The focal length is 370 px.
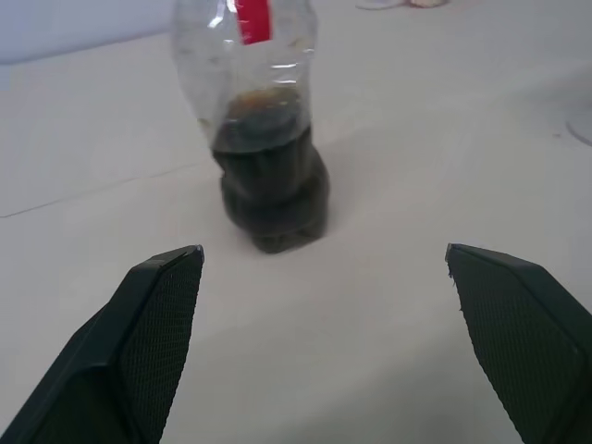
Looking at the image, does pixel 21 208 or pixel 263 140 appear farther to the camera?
pixel 21 208

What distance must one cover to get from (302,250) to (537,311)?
0.479 feet

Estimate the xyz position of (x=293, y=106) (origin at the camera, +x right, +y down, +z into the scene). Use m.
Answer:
(-0.002, -0.048, 0.148)

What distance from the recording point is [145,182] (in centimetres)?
27.8

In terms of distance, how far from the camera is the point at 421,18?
469 mm

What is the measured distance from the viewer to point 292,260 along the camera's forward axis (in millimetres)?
201

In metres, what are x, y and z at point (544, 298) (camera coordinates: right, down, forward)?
(0.045, 0.014, 0.067)

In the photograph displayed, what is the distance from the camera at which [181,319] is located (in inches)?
3.27

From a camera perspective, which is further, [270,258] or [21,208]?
[21,208]

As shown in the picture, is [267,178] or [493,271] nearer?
[493,271]

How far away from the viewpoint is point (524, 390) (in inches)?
2.74

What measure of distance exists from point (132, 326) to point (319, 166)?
0.460 feet

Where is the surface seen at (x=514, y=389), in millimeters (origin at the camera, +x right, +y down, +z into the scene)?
(43, 33, 72)

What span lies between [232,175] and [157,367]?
0.340 ft

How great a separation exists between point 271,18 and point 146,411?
0.410 feet

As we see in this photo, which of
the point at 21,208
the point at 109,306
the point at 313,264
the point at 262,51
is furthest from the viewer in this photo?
the point at 21,208

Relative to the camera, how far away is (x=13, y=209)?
28.1cm

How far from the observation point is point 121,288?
0.07 m

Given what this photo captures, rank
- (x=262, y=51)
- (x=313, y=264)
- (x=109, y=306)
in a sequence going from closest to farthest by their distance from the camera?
(x=109, y=306)
(x=262, y=51)
(x=313, y=264)

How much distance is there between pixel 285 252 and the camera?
0.21m

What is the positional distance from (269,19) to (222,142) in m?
0.05

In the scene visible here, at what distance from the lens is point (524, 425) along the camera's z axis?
6.9cm

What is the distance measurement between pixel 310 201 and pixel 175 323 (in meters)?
0.11
